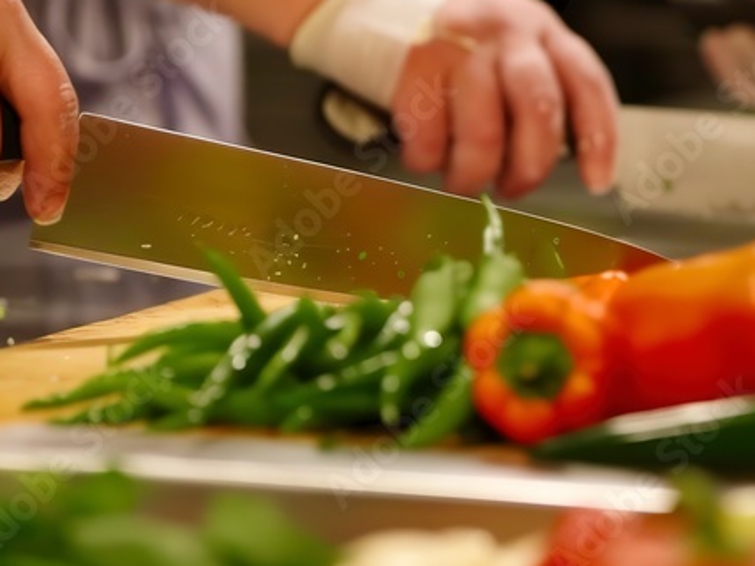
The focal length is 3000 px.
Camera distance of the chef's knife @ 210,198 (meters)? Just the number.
1.104
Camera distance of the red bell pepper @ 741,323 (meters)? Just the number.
0.931
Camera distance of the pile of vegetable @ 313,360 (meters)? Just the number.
0.965
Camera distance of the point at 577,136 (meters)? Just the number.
1.329
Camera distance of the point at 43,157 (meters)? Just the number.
1.034
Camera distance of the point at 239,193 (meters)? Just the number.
1.103
